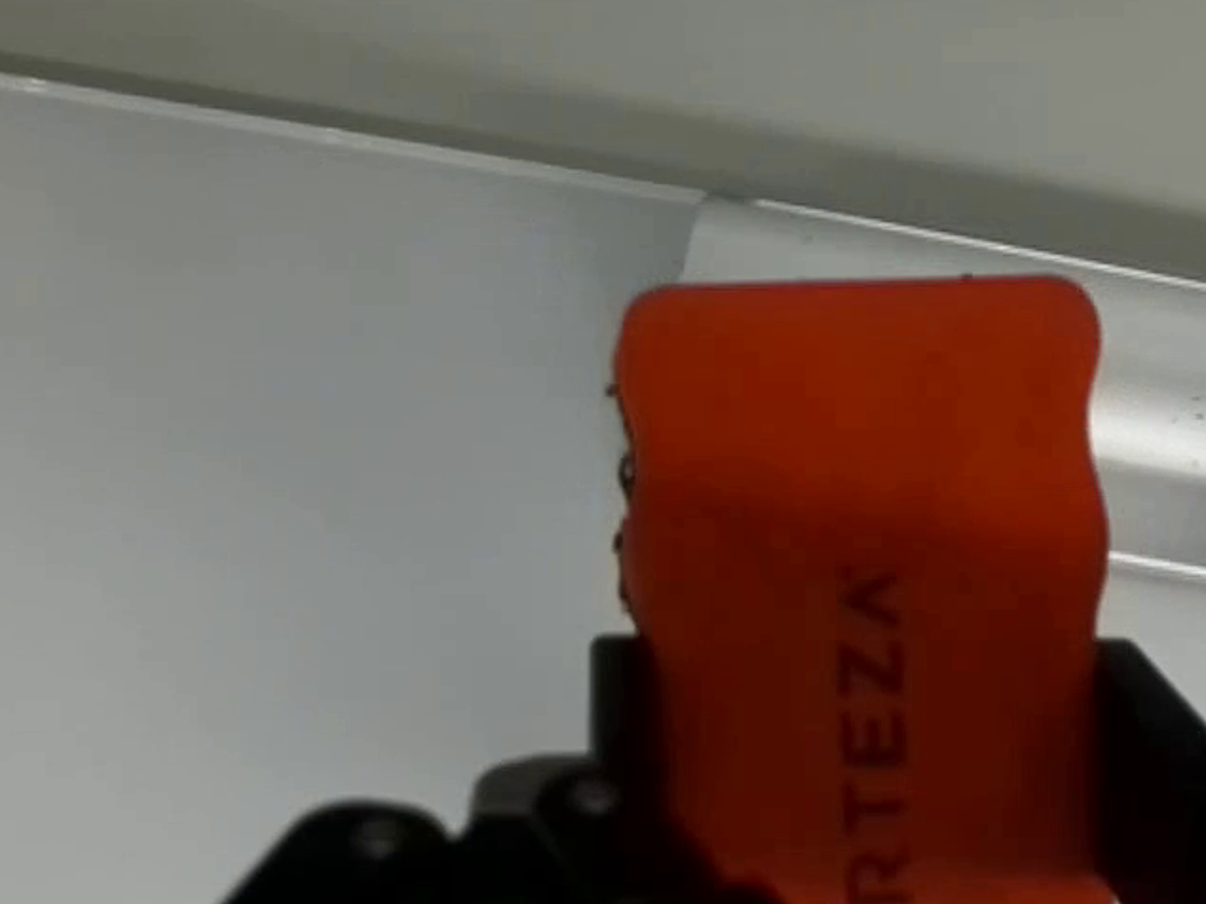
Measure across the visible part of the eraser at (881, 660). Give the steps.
Actual size: about 4.9 cm
Opposite edges: (651, 671), (1092, 650)
Size in pixels = sqrt((1092 - 651)^2 + (671 - 650)^2) = 441 px
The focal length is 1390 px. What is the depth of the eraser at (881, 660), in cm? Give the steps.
Distance from the camera = focal length * actual size / size in pixels = 1390 * 4.9 / 441 = 15.4 cm
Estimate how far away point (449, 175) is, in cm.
33.0
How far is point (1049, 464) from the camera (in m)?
0.160
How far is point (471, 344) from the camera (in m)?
0.322
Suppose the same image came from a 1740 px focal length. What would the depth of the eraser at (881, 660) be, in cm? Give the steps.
Distance from the camera = focal length * actual size / size in pixels = 1740 * 4.9 / 441 = 19.3 cm
